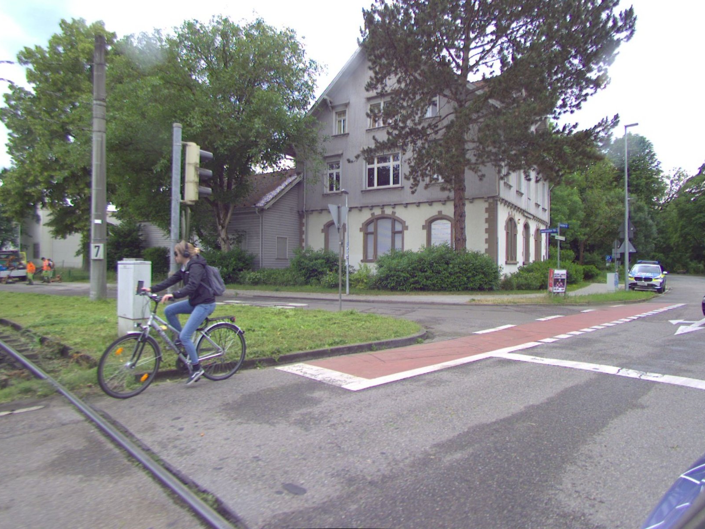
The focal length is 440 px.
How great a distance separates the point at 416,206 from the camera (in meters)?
25.2

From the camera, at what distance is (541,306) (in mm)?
15548

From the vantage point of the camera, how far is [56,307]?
13.1 meters

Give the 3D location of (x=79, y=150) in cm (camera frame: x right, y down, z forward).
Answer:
(-1376, -556, 2173)

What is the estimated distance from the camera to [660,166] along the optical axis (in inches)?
2484

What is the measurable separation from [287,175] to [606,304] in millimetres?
20715

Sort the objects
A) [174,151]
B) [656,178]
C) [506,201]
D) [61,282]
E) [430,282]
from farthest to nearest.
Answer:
[656,178], [61,282], [506,201], [430,282], [174,151]

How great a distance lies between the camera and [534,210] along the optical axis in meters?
30.7

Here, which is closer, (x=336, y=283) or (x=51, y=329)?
(x=51, y=329)

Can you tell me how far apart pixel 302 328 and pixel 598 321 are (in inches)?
310

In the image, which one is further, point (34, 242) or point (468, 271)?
point (34, 242)

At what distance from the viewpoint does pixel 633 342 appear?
8.25 metres

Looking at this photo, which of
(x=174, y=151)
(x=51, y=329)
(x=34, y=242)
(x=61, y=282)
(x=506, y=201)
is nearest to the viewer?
(x=174, y=151)

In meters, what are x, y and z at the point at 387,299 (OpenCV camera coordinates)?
(1.37, 1.32, 17.07)

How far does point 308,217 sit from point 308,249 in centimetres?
593

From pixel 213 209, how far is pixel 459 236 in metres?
14.8

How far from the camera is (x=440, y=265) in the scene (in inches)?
790

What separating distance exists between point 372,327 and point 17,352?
20.8ft

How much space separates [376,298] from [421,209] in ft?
29.9

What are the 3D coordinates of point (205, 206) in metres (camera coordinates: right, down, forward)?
(-9.62, -3.65, 28.53)

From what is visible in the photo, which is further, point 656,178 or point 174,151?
point 656,178

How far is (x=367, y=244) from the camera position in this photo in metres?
27.1

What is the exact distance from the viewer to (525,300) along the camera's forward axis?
54.5 ft
